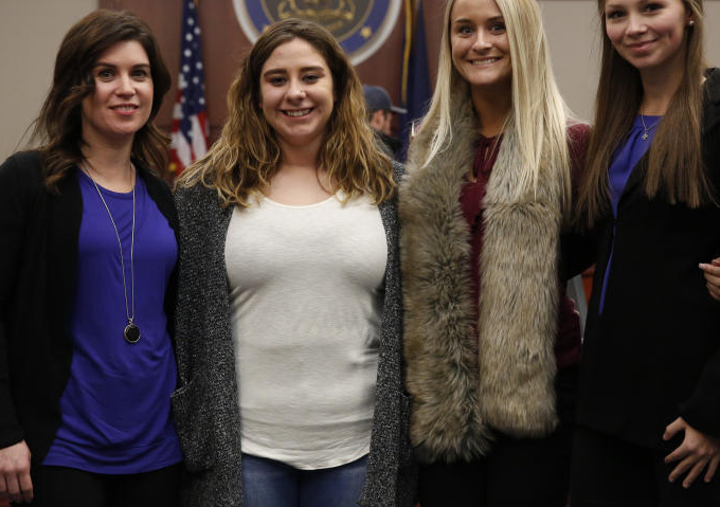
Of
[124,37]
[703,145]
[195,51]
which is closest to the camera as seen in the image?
[703,145]

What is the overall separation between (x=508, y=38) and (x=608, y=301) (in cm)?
55

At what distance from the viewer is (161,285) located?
1.93 metres

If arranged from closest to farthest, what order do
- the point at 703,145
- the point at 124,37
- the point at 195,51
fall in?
the point at 703,145 → the point at 124,37 → the point at 195,51

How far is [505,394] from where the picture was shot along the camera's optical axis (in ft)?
5.95

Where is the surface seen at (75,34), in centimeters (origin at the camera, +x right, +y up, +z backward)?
(-55, 42, -193)

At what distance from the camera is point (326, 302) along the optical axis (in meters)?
1.87

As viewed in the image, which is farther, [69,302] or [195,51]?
[195,51]

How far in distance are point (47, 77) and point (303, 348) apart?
17.6 feet

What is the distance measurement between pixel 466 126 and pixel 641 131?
37cm

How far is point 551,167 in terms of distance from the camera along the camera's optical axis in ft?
6.22

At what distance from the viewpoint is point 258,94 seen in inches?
80.6

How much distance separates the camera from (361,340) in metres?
1.90

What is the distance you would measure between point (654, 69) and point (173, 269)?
3.22ft

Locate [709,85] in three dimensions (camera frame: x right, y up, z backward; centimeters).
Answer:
(60, 29, -171)

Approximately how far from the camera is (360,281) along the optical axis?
189 centimetres

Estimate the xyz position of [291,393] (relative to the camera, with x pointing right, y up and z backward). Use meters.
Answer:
(-0.13, -0.26, -1.86)

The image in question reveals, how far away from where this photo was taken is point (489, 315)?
1.86m

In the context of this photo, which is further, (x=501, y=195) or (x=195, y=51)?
(x=195, y=51)

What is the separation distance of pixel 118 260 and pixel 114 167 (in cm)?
22

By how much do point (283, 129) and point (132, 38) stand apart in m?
0.34

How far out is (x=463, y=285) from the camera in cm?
189
